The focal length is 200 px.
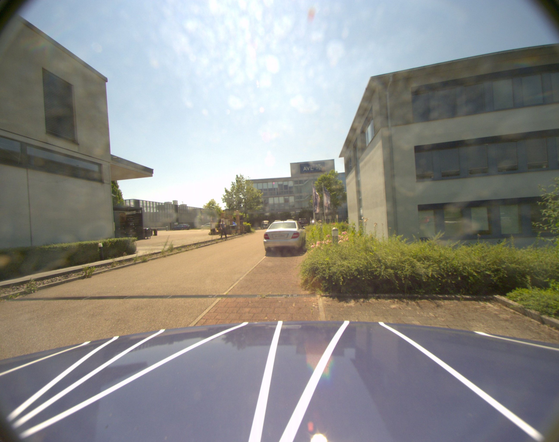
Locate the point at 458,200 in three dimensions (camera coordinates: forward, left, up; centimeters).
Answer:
(1024, -928, 118)

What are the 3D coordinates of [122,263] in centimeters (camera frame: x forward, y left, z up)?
(799, 644, -164)

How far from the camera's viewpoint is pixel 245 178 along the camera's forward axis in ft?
125

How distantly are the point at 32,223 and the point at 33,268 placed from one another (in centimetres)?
210

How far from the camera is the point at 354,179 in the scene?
743 inches

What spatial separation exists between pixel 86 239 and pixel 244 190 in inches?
1150

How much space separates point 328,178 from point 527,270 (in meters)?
34.8

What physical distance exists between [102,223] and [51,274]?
349cm

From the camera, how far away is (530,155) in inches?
392

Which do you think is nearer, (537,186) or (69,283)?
(69,283)

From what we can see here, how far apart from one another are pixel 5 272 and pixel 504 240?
64.8 feet

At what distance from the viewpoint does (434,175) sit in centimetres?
1057

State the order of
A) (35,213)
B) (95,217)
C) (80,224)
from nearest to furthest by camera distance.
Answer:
(35,213) < (80,224) < (95,217)

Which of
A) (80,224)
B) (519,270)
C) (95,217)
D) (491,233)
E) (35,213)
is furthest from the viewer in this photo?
(491,233)

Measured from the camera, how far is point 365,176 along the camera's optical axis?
15063 mm

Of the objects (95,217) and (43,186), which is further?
(95,217)

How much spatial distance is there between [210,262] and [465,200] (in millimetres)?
12996

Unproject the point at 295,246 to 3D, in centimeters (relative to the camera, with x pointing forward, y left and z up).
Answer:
(818, -62, -98)

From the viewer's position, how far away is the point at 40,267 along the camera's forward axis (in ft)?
20.9

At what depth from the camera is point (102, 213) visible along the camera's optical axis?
9670 mm

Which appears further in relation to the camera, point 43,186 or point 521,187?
point 521,187

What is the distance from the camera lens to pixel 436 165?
1055 centimetres

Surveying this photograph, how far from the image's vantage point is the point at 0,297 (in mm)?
4770
